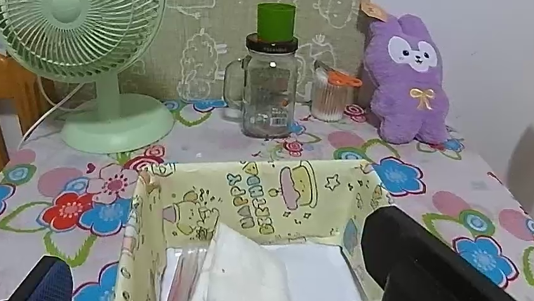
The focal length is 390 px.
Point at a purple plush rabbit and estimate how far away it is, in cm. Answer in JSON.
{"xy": [408, 79], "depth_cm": 53.8}
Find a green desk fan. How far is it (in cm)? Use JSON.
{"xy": [79, 21], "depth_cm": 38.3}
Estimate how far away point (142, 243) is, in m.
0.26
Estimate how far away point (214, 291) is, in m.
0.25
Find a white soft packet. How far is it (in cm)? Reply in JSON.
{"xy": [246, 269], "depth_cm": 27.9}
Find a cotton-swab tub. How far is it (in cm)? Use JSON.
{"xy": [329, 98], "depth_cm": 59.4}
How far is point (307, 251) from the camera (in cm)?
34.5
